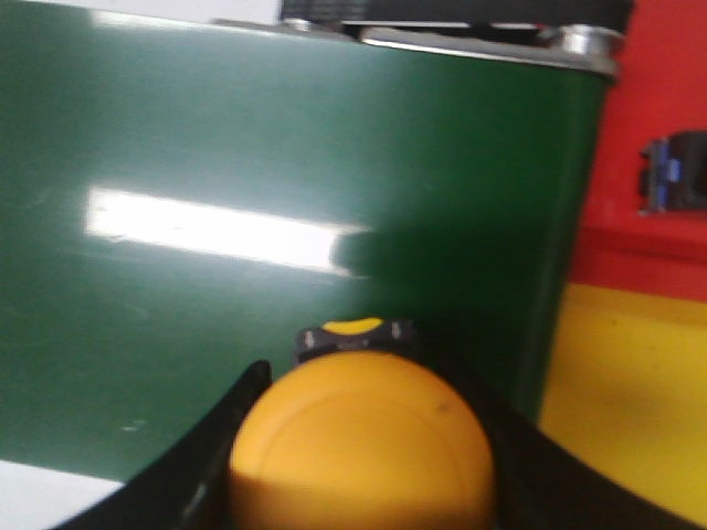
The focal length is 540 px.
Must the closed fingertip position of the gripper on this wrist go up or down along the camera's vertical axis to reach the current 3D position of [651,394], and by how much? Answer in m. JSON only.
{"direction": "down", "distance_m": 0.027}

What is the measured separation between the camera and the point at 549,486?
6.8 centimetres

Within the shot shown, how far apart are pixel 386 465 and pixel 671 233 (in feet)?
0.661

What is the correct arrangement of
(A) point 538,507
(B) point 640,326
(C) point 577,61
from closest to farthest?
(A) point 538,507
(C) point 577,61
(B) point 640,326

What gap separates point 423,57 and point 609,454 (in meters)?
0.179

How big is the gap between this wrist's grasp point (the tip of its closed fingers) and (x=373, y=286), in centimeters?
5.7

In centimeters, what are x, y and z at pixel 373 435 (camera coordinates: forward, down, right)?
(7.6, 2.6, 0.3)

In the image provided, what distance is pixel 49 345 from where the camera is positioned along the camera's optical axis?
179 mm

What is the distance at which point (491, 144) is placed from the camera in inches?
6.58

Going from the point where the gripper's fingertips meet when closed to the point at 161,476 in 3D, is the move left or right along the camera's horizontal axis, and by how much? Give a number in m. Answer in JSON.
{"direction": "left", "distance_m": 0.028}

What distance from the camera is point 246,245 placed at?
0.569 ft

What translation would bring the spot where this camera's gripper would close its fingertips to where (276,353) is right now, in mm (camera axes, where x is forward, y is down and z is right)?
(56, 0, -26)

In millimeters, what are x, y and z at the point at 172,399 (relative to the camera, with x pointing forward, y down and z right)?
(175, 47, -57)

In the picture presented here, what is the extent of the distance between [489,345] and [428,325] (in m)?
0.019

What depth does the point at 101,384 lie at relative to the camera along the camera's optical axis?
17.7 cm

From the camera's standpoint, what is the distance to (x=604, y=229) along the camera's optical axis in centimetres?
23.0

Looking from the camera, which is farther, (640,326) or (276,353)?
(640,326)

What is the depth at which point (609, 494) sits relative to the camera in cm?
6.6

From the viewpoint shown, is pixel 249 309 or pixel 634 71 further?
pixel 634 71

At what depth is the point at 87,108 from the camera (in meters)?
0.178

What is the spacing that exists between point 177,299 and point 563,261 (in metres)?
0.122

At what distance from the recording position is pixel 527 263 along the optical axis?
166mm

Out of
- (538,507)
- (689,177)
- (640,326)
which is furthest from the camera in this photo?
(640,326)

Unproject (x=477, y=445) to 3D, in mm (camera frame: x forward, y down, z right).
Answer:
(79, 28, 19)

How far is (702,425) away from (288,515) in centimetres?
22.1

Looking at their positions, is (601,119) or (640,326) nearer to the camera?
(601,119)

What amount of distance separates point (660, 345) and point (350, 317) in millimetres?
143
